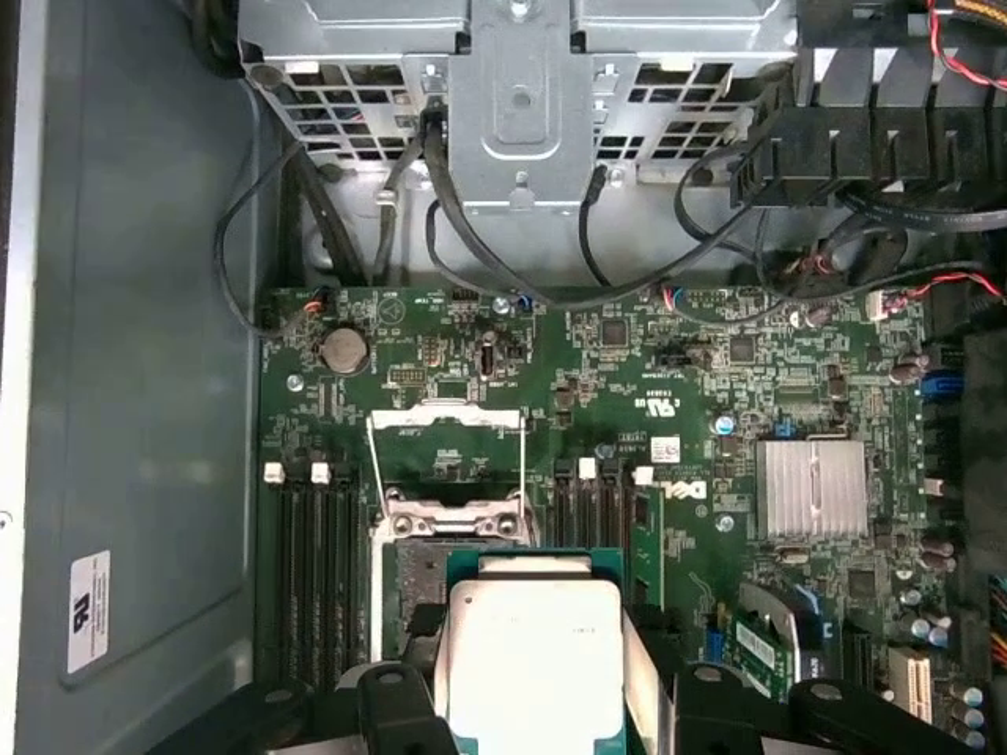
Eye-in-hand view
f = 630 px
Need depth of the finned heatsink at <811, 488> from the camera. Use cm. Maybe 27.0cm.
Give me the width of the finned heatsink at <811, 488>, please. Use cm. 4.6cm wide.
